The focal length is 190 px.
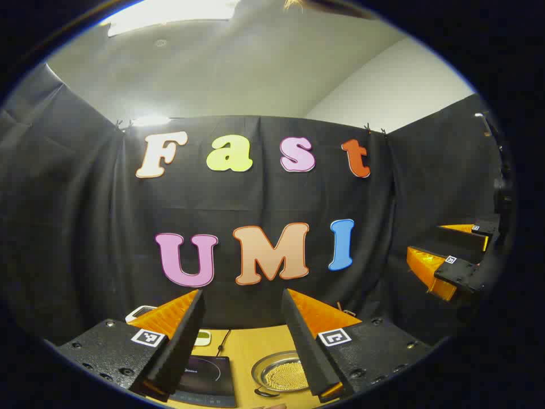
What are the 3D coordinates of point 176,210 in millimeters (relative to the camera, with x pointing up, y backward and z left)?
(-29, -723, 425)

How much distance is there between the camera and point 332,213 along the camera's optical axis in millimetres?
845

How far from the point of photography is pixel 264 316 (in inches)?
28.98

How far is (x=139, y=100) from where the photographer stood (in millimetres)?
1317

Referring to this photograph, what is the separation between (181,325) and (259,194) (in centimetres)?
73.1

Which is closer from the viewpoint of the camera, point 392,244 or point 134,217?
point 134,217

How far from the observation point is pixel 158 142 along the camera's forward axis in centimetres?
76.4

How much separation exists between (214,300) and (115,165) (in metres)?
0.973

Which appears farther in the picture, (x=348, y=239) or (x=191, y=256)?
(x=348, y=239)

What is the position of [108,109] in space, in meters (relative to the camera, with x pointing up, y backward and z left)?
(1.386, -1.221, 1.929)

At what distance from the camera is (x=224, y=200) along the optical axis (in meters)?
0.763

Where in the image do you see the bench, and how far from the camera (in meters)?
[248,344], 0.569 meters

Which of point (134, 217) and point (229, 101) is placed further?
point (229, 101)

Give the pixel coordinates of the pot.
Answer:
(281, 374)

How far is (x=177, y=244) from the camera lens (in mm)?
699

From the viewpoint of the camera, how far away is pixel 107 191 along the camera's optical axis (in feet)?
2.132

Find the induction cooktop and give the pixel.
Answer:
[207,379]

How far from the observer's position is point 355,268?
85.0 centimetres

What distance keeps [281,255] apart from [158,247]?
563 millimetres

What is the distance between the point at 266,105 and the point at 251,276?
2.100 m
